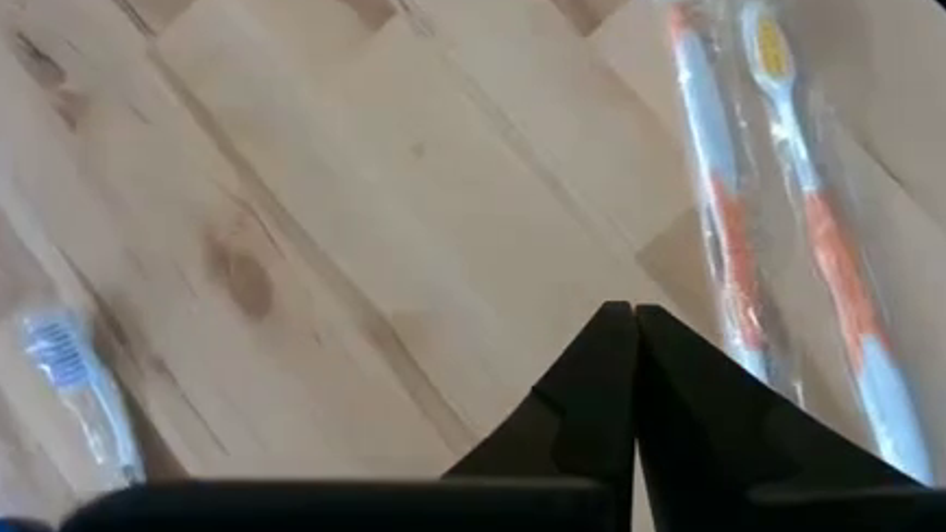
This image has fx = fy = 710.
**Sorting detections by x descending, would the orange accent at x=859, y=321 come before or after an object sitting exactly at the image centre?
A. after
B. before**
B.

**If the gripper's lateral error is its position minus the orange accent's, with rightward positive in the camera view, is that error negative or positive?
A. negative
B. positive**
A.

